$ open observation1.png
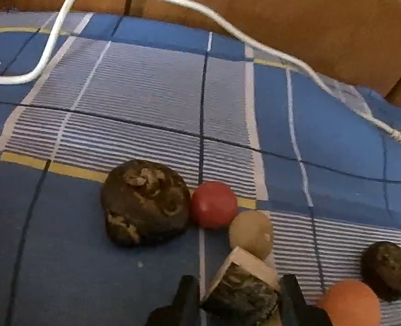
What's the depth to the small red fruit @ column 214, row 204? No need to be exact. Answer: Approximately 15 centimeters.
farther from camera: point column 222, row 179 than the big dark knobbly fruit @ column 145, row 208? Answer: yes
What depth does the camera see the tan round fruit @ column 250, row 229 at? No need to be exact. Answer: Depth: 14 centimeters.
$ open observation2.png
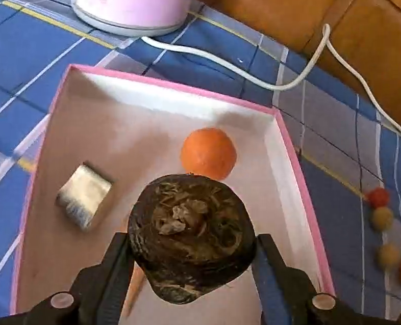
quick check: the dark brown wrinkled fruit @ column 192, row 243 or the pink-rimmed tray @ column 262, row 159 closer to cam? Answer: Pretty sure it's the dark brown wrinkled fruit.
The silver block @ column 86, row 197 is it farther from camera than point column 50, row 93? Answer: no
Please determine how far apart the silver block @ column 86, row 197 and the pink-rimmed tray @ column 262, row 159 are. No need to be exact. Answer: Estimated: 16 centimeters.
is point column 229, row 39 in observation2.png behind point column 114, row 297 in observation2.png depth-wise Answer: yes
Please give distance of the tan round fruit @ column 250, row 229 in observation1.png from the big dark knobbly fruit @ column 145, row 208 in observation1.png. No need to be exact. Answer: Close to 5 centimeters.
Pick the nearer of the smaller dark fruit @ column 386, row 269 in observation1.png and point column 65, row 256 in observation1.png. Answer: That would be point column 65, row 256 in observation1.png.
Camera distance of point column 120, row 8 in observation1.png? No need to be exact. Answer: It's 30 centimeters away.
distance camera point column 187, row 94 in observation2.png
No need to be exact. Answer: Estimated at 25 centimeters.
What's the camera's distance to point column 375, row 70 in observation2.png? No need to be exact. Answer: About 44 centimeters from the camera.
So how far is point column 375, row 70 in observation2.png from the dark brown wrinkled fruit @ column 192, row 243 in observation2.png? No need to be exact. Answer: Estimated: 47 centimeters.
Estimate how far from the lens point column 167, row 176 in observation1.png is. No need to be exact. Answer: 15 centimeters.
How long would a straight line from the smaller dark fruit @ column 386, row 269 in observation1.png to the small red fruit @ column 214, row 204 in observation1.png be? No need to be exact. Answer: They're about 12 centimeters apart.
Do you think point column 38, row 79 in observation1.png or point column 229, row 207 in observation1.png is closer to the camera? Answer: Point column 229, row 207 in observation1.png is nearer the lens.
